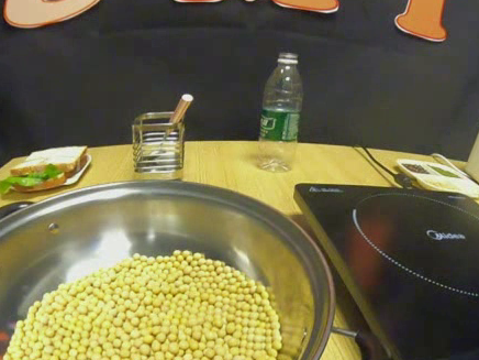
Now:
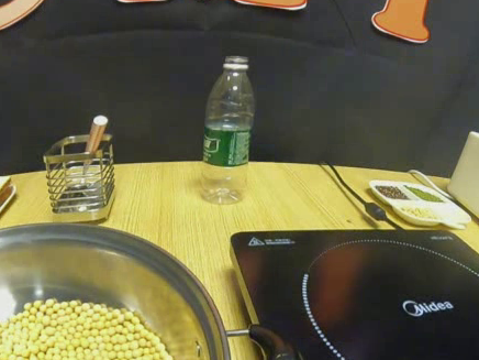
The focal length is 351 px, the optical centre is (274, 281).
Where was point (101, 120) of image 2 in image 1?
[188, 97]
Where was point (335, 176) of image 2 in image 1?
[368, 156]
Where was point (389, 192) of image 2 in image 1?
[414, 168]
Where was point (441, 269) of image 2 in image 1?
[456, 214]
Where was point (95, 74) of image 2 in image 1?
[152, 64]
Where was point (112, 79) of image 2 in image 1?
[169, 69]
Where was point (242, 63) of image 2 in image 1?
[292, 58]
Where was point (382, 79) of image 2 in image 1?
[406, 73]
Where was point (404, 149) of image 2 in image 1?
[427, 134]
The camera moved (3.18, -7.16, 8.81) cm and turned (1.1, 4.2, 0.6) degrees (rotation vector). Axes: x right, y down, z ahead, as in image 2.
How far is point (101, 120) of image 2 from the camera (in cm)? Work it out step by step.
Same point in image 1: (188, 97)
Lens distortion: too large to triangulate
Depth by eye ≈ 28.9 cm
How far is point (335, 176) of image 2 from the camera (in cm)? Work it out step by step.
Same point in image 1: (368, 156)
Lens distortion: too large to triangulate
Depth by eye ≈ 60.9 cm
